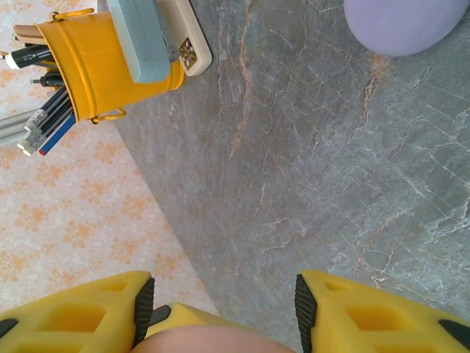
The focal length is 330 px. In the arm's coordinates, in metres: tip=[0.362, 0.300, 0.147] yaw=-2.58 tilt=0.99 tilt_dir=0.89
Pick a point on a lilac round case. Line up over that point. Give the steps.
Lilac round case: at (402, 7)
Where the gripper would land: (455, 132)
Gap right in the picture ≈ -0.033 m
Gap up in the picture ≈ 0.049 m
Picture right, in the arm's axes = (cos(yaw), sin(yaw)) = (cos(-2.58), sin(-2.58)) = (-0.846, -0.533)
Picture up, in the arm's axes = (-sin(yaw), cos(yaw)) = (0.533, -0.846)
Move = gap right * picture right + gap up * picture up = -0.033 * (-0.846, -0.533) + 0.049 * (0.533, -0.846) = (0.054, -0.024) m
Goal = tip + move = (0.362, 0.300) + (0.054, -0.024) = (0.416, 0.276) m
Length of the move = sqrt(0.054^2 + (-0.024)^2) = 0.059 m
Lined up before moving (within 0.02 m)? 0.059 >= 0.02, so no
